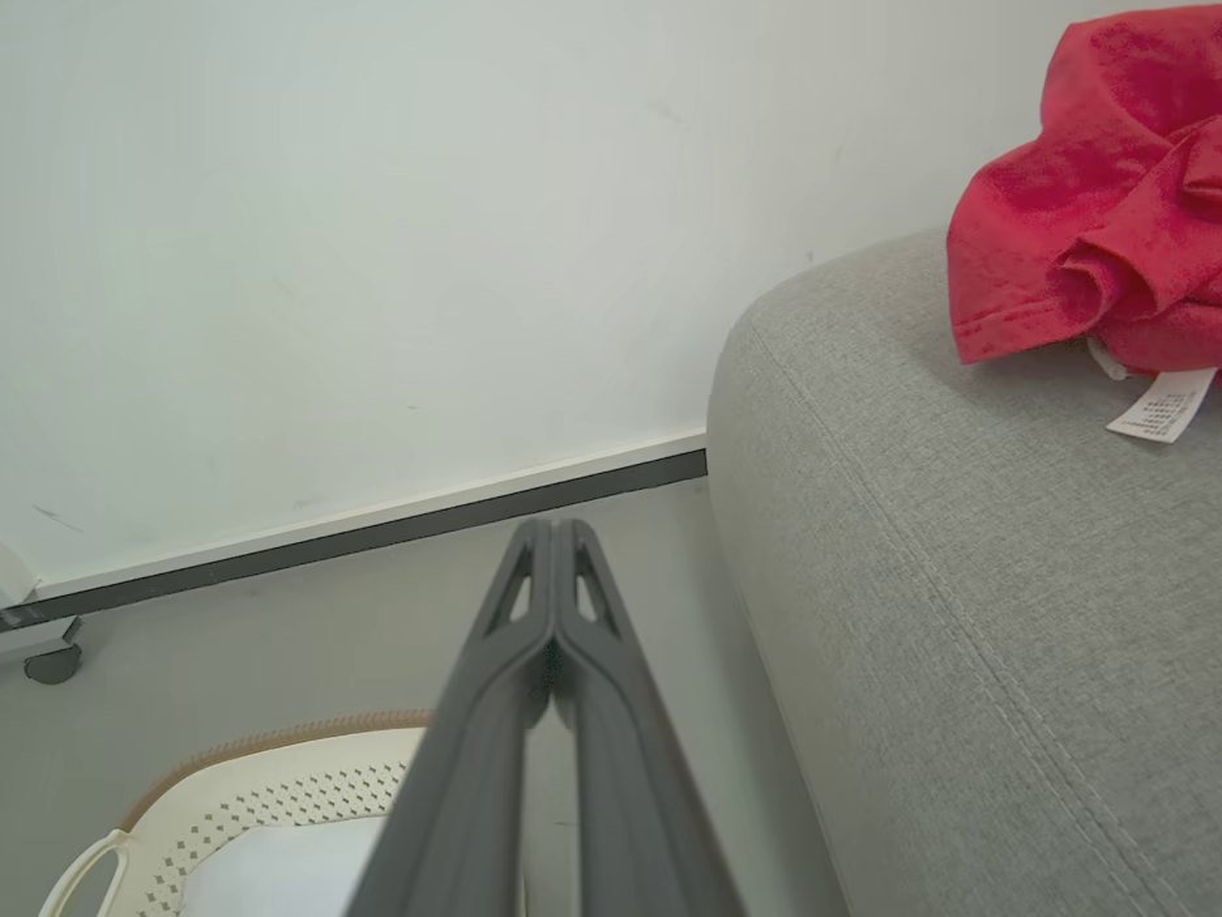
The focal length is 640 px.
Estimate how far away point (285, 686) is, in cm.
74.5
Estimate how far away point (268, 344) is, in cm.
72.6
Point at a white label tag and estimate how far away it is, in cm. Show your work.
Position in the image: (1159, 406)
Opposite edges: (1135, 438), (1204, 370)
Size in pixels = sqrt((1204 - 1135)^2 + (438 - 370)^2) = 97 px
Actual size: about 3.3 cm
Depth = focal length * actual size / size in pixels = 640 * 3.3 / 97 = 21.8 cm
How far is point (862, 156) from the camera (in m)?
0.62
